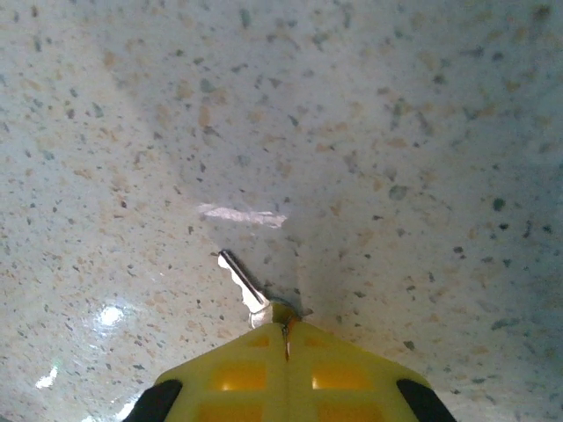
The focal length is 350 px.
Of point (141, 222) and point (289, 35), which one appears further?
point (141, 222)

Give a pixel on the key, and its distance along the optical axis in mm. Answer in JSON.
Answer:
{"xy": [242, 283], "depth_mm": 94}

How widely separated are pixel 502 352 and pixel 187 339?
90mm

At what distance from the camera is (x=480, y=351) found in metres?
0.078

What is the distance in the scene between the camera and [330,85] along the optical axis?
6.5 centimetres

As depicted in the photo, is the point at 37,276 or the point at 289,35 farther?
the point at 37,276

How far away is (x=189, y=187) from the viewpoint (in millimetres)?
86

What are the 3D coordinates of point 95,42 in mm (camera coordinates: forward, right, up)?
(78, -43, 39)

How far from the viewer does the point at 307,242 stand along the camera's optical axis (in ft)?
0.266

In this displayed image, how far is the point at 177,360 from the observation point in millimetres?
121

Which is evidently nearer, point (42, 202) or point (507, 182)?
point (507, 182)

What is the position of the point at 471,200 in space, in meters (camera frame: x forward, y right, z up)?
(0.065, 0.036, 0.003)

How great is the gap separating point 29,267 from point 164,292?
0.209 feet

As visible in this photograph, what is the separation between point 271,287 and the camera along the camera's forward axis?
9.1 centimetres

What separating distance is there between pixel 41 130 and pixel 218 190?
0.186 feet

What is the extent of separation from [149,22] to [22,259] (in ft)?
0.352

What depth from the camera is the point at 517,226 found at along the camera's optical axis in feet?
0.209

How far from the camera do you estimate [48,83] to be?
0.088m
